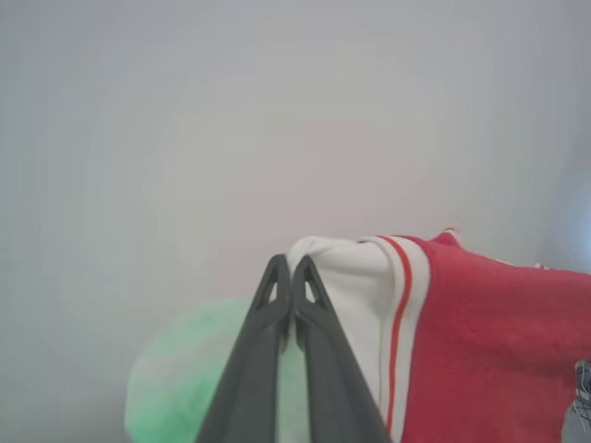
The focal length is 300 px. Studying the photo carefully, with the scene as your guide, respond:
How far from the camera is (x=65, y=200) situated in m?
0.198

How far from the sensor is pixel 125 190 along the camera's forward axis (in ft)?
0.703

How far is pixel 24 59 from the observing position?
8.25 inches

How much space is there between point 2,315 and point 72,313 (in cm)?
4.3

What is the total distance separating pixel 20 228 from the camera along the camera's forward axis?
0.190m

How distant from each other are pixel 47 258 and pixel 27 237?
0.018 metres

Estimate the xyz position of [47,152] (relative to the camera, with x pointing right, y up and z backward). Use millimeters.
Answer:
(-163, 45, -192)

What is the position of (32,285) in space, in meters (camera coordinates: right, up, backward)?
(-0.176, -0.043, -0.197)

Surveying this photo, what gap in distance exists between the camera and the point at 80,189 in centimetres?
20.3

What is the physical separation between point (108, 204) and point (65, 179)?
0.100 ft

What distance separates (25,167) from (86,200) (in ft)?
0.133

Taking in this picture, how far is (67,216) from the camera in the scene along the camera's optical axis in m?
0.199

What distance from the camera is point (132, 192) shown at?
0.219 m

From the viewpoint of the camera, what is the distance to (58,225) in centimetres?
19.7

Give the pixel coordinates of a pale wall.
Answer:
[149, 123]
